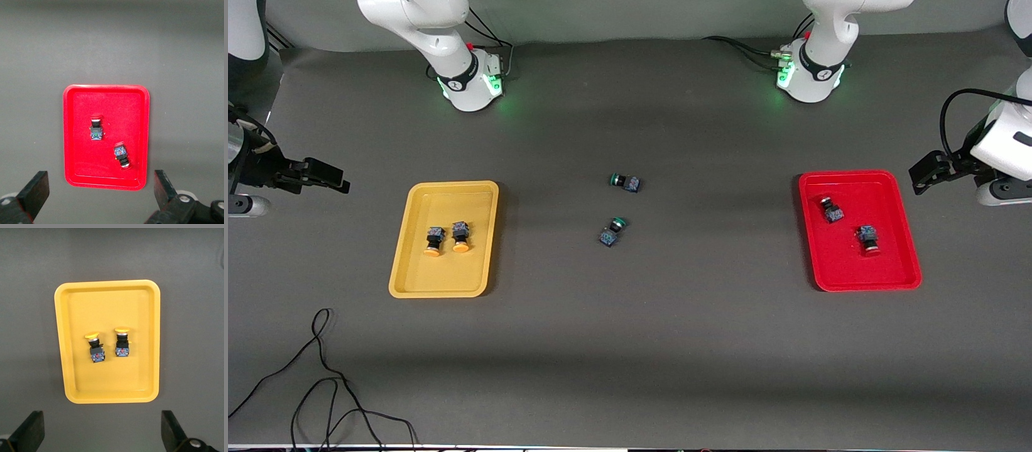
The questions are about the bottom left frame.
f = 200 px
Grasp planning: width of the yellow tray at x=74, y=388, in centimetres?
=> 26.5 centimetres.
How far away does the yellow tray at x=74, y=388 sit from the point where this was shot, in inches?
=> 23.3 inches.
